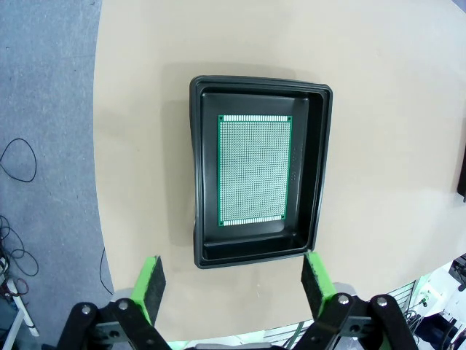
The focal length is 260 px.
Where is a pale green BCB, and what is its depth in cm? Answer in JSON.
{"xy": [254, 170], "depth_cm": 27.2}
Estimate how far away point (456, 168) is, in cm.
38.9
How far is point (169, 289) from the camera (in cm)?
29.4
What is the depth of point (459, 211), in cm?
43.8
